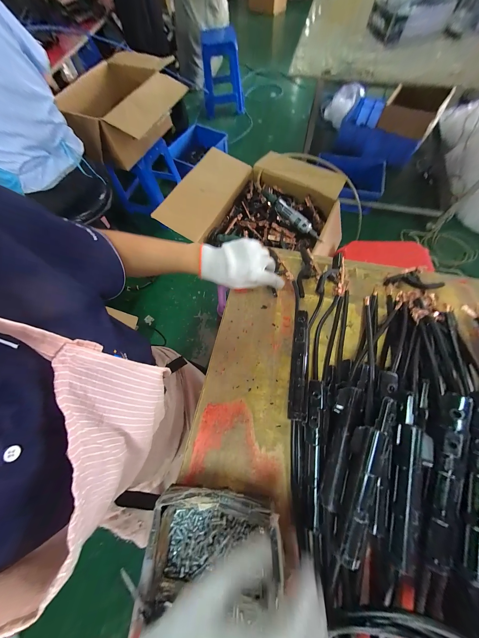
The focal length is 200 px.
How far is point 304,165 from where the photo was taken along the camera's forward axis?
0.795 meters

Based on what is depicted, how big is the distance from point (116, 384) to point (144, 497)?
0.945 feet

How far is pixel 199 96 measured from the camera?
200.4 cm

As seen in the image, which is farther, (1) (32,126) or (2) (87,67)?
(2) (87,67)

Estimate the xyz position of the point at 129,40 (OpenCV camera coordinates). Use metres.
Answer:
(-0.765, -1.935, 1.410)

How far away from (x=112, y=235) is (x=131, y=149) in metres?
1.031

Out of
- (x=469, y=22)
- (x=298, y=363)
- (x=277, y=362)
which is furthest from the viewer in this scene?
(x=469, y=22)

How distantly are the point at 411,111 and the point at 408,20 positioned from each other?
781 millimetres

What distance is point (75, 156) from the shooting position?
79.0cm

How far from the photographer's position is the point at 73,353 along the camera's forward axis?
181mm

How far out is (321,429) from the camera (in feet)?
1.025

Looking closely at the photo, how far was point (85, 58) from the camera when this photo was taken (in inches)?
44.13

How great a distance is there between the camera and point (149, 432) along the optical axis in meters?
0.259

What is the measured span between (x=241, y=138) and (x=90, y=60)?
4.635 feet

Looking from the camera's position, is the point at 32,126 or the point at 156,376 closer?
the point at 156,376

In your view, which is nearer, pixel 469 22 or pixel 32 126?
pixel 32 126

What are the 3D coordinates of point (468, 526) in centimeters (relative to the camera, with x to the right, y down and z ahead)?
(25.1, 22.7, 22.2)

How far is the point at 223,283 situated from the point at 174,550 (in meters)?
0.422

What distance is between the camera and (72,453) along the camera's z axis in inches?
6.67

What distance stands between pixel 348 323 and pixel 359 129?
83.19 inches

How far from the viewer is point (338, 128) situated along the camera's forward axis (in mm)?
1778

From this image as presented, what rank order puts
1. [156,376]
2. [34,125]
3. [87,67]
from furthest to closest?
[87,67] → [34,125] → [156,376]

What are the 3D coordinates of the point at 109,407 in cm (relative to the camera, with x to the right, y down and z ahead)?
(-13.5, 9.3, 21.1)
